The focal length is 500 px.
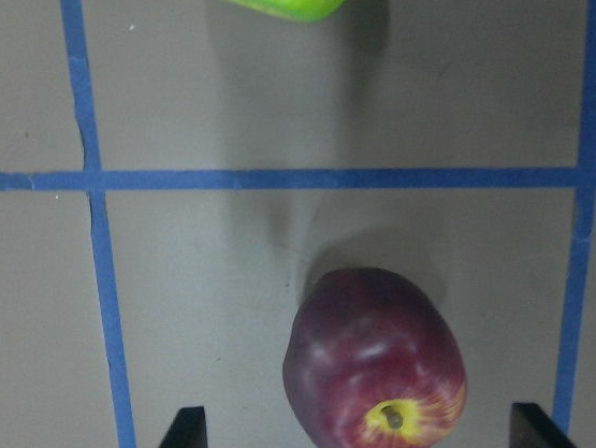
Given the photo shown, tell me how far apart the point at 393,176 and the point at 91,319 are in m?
0.173

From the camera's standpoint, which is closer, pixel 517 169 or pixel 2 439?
pixel 517 169

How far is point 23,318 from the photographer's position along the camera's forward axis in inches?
10.53

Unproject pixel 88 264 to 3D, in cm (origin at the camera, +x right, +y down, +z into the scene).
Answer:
(-10.7, 2.1, 25.9)

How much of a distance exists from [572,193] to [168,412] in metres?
0.239

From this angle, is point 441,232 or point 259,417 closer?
point 441,232

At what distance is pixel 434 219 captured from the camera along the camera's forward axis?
0.243 meters

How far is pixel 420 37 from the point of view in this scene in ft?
0.741

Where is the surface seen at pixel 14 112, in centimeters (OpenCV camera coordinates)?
(-13.5, -5.3, 24.4)

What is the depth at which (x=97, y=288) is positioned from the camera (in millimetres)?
262

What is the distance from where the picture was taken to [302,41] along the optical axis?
230 millimetres

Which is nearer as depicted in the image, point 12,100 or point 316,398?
point 316,398

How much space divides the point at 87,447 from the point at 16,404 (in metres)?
0.046

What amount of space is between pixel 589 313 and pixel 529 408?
0.142 metres

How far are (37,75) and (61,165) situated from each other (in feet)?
0.140

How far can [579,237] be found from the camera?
240 mm

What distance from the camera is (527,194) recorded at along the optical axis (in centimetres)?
23.7

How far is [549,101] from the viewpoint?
228mm

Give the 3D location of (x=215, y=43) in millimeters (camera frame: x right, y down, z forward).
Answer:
(-38, -83, 232)

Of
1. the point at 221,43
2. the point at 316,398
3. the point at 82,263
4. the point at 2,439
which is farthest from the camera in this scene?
the point at 2,439

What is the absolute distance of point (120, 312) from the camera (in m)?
0.264

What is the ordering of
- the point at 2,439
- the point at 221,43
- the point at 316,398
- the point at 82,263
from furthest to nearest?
the point at 2,439 → the point at 82,263 → the point at 221,43 → the point at 316,398

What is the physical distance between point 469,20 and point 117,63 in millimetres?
162
